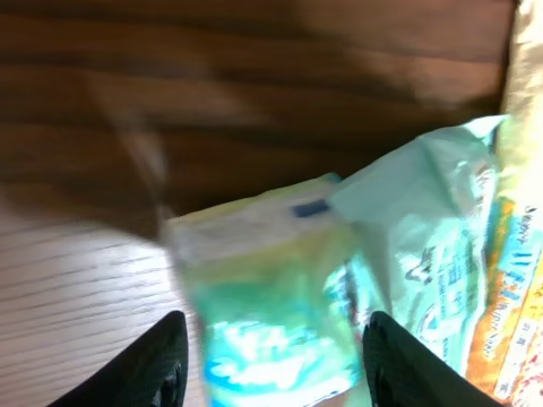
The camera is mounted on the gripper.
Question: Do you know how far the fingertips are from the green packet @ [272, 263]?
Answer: Approx. 21 mm

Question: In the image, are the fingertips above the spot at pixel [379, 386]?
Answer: Yes

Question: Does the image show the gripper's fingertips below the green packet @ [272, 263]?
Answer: Yes

